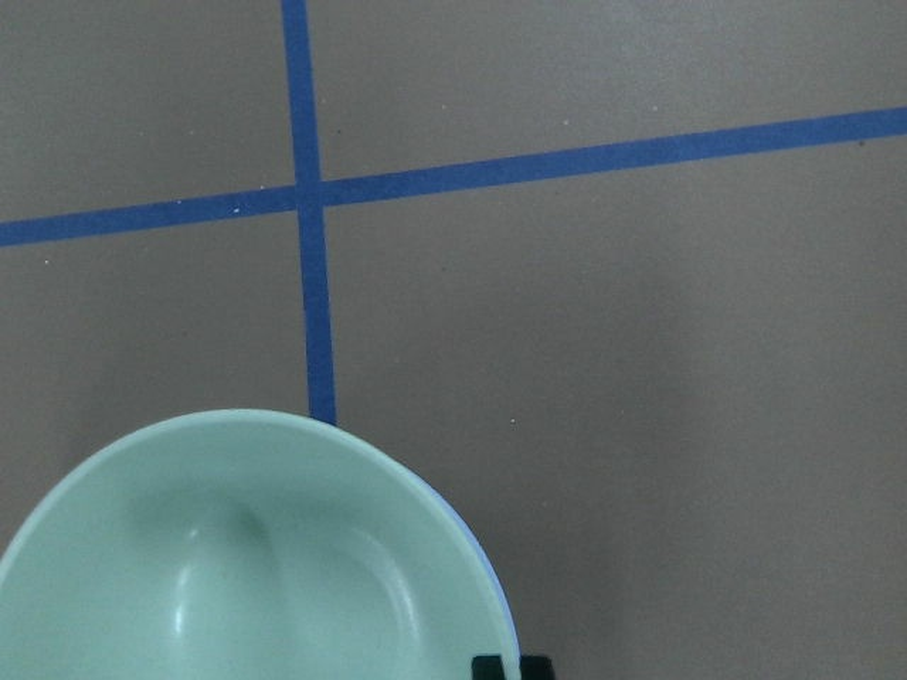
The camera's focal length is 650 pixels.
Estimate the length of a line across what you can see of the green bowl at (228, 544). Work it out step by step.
Physical span ~ 12.3 cm
Opposite edges: (10, 545), (476, 545)
Apparent span = 476 - 10 = 466 px
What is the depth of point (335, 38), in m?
0.251
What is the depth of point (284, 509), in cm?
19.8
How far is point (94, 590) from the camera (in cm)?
18.6
